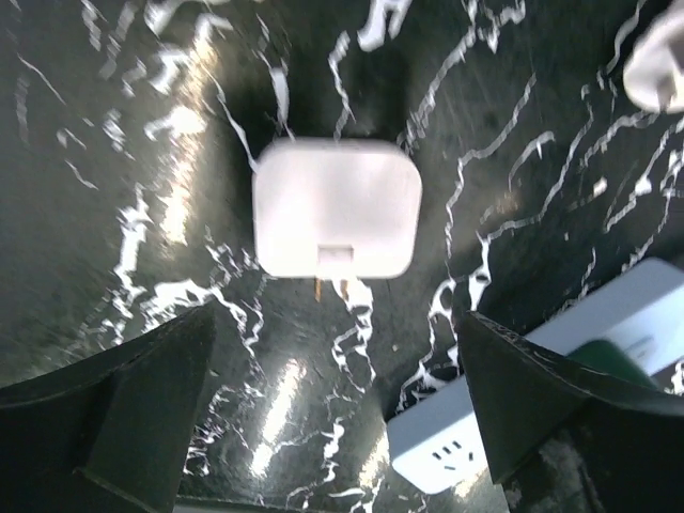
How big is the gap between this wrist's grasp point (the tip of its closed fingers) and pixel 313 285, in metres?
0.050

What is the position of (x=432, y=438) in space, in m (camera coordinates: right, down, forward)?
(0.046, 0.093, 0.216)

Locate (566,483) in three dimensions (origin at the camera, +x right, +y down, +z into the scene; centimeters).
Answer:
(4.3, 4.3, 7.9)

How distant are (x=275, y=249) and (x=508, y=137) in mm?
107

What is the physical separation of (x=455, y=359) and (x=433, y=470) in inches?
2.46

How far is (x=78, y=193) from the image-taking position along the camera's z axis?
16.7 centimetres

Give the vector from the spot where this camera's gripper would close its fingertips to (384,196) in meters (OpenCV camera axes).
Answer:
(0.018, -0.044, 0.013)

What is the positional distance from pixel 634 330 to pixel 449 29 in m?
0.157

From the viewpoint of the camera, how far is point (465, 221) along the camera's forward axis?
0.189 metres

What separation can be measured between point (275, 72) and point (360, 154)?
0.044 meters

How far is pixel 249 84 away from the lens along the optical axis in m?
0.154

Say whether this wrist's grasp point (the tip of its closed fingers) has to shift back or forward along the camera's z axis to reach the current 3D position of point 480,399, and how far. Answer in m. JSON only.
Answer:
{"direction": "back", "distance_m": 0.024}

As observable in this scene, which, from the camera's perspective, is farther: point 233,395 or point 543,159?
point 233,395

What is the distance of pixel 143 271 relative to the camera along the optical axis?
186 millimetres

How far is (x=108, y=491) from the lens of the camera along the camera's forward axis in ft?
0.261

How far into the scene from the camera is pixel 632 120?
174 millimetres

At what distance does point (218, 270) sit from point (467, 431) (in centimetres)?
15.0

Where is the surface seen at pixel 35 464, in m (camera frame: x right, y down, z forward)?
(-0.045, 0.030, 0.061)

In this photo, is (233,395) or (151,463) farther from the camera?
(233,395)

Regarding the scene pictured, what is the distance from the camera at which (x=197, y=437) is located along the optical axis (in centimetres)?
23.9

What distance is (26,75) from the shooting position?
0.480 feet

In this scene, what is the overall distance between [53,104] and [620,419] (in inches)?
7.54

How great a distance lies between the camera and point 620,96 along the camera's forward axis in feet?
0.553

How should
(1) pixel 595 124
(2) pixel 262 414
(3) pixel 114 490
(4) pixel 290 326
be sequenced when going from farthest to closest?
(2) pixel 262 414, (4) pixel 290 326, (1) pixel 595 124, (3) pixel 114 490

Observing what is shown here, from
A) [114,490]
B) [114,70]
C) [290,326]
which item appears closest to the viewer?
[114,490]

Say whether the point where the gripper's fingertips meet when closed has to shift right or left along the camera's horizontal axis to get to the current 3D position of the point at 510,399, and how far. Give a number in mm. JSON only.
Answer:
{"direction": "right", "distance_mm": 44}

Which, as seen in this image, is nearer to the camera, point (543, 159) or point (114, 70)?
point (114, 70)
